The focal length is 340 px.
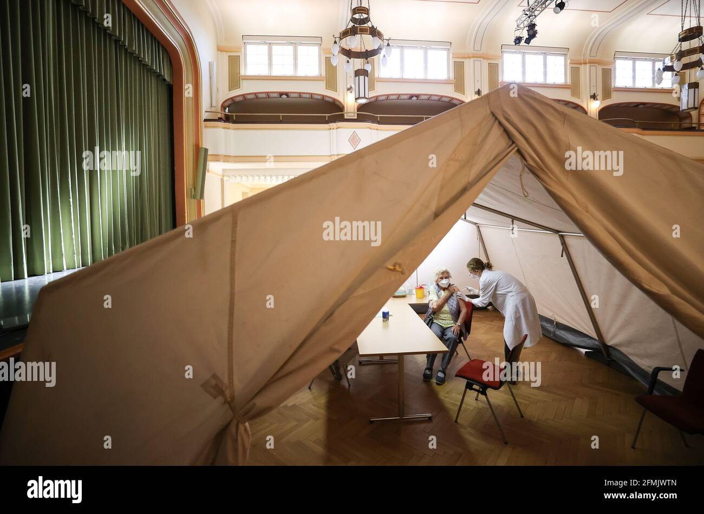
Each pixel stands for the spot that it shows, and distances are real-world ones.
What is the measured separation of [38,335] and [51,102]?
10.8ft

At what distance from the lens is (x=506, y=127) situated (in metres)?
1.63

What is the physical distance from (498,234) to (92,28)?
6.19 m

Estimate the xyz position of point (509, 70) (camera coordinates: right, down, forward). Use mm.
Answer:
(4359, -5169, 9539)

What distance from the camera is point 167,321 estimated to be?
139 cm

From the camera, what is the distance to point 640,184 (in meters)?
1.60

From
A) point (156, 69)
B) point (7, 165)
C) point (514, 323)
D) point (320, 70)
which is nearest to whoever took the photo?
point (7, 165)

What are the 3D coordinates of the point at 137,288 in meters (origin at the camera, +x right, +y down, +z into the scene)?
(-0.87, 0.13, 1.39)

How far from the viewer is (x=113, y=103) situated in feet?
14.4

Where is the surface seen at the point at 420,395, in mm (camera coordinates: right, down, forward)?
(734, 1482, 3688)

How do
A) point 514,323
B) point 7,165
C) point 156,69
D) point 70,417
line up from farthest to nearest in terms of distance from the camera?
1. point 156,69
2. point 514,323
3. point 7,165
4. point 70,417

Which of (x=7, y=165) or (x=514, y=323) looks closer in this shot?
(x=7, y=165)

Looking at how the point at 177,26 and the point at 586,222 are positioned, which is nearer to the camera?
the point at 586,222

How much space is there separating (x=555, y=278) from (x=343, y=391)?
329cm

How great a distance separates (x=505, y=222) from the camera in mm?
4809

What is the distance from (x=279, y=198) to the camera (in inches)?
57.7

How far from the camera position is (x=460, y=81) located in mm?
9281

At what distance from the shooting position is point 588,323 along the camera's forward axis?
452 centimetres

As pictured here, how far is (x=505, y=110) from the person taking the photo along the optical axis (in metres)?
1.63

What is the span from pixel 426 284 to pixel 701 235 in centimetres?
552

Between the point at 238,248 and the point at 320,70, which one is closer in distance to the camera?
the point at 238,248

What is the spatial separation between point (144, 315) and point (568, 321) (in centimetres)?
532

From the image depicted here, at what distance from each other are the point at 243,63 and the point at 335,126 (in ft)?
10.4
